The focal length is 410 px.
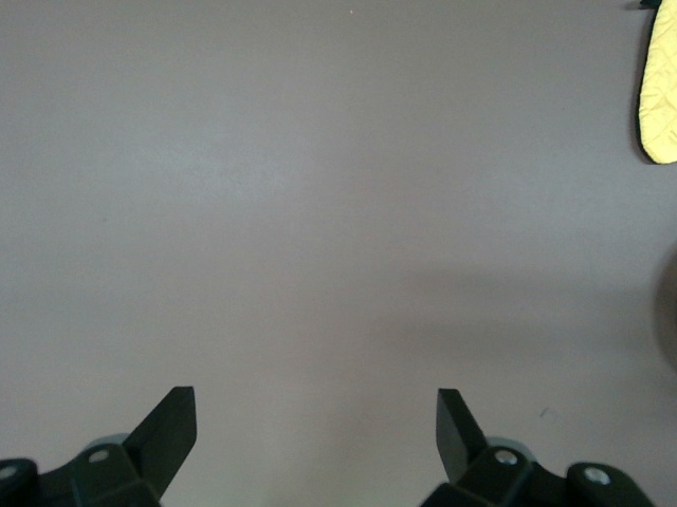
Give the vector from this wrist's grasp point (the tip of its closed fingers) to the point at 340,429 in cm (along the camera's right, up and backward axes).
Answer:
(0.7, -21.6, -49.8)

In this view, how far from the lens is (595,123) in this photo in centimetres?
60.5

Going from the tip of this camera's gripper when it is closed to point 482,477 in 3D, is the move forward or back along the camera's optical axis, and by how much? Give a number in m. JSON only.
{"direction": "back", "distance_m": 0.067}

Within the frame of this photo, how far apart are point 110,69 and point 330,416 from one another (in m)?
0.63

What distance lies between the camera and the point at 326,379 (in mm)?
653

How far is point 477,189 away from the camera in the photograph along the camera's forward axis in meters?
0.62

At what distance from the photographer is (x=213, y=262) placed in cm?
63.6

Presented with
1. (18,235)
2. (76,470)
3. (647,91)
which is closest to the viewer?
(76,470)

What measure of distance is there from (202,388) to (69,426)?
0.23m

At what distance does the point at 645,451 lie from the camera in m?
0.66

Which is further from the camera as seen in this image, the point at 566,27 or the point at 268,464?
the point at 268,464

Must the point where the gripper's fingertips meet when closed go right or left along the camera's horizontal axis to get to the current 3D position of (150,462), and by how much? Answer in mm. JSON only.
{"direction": "left", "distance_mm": 45}

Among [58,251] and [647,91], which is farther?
[58,251]

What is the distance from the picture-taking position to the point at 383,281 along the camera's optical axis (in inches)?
24.98

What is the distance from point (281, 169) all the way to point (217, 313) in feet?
0.81

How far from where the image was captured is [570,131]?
60.7cm

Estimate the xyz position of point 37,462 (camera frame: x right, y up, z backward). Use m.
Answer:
(-0.506, -0.340, -0.677)

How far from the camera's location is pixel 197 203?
24.65 inches

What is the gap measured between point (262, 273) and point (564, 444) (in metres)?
0.56

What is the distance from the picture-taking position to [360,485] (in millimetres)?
672

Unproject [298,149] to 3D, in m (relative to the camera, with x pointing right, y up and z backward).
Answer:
(-0.065, 0.163, -0.615)

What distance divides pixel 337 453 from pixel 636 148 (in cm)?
66.2

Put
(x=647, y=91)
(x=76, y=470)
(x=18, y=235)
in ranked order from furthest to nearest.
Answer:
(x=18, y=235) → (x=647, y=91) → (x=76, y=470)

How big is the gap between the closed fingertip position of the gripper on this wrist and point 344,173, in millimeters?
491

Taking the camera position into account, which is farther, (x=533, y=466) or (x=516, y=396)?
(x=516, y=396)

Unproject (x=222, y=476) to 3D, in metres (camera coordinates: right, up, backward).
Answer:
(-0.198, -0.363, -0.675)

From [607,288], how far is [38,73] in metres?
0.93
